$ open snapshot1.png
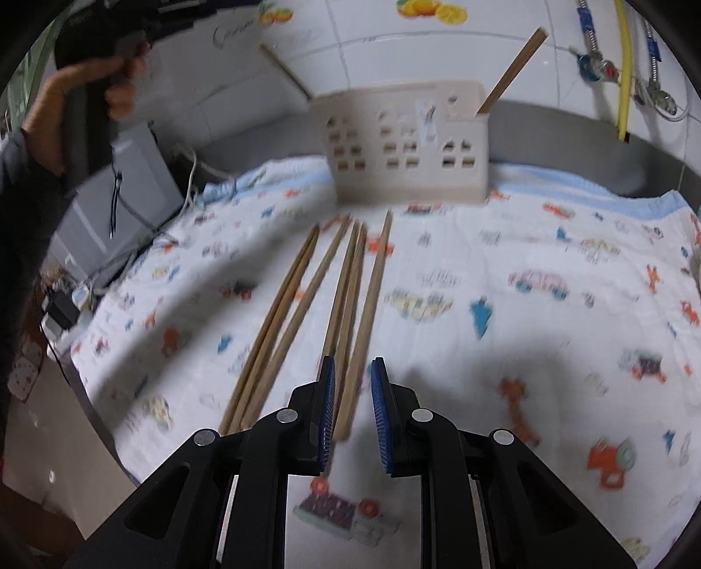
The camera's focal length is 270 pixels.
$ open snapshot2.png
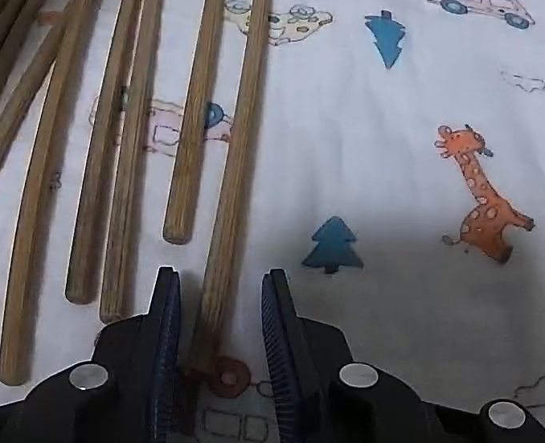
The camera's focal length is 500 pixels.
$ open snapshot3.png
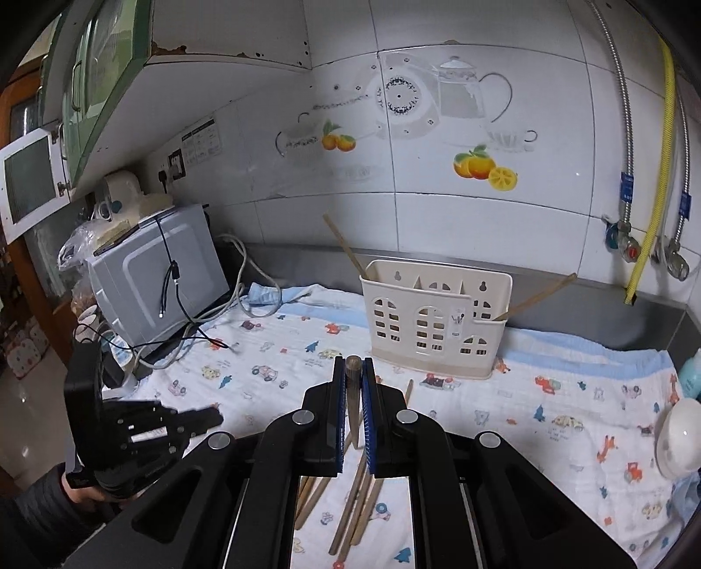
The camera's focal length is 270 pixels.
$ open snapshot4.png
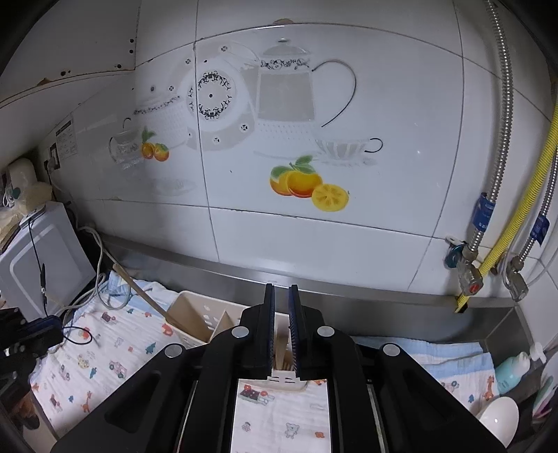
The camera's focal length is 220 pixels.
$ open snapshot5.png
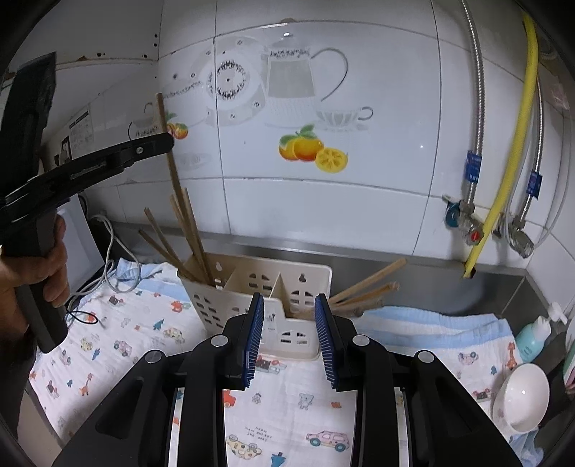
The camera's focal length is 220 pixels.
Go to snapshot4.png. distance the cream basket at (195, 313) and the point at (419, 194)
34.6 centimeters

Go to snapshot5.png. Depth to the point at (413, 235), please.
31.8 centimeters

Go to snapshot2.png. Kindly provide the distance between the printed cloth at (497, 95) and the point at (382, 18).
6.0 centimeters

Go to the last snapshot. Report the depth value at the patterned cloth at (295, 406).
23.9 centimeters

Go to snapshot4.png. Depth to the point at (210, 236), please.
34.4 centimeters

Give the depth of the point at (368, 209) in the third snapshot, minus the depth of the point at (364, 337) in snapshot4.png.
11.2 centimeters

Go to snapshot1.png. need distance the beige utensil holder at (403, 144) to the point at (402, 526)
31.4 centimeters

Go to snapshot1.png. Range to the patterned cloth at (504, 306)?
17.7 centimeters

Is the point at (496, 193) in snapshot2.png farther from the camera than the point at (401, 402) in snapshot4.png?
yes

